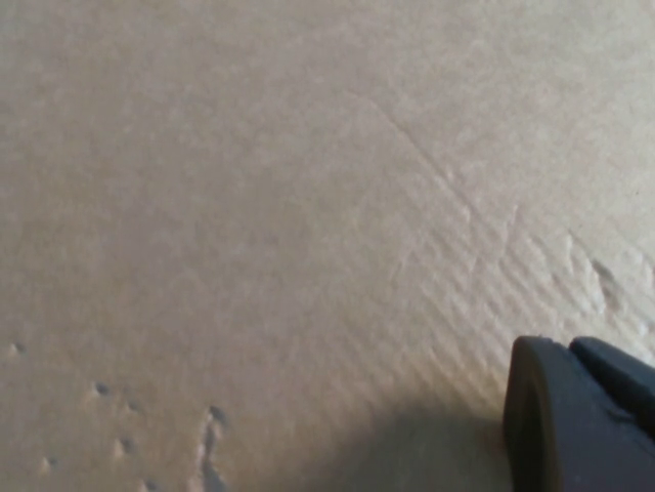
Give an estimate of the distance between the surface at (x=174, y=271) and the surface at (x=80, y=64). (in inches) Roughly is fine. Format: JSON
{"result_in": 2}
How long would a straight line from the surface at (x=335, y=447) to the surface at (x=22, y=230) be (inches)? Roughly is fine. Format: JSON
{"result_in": 3}
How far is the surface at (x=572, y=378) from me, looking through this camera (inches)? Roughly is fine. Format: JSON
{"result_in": 4}
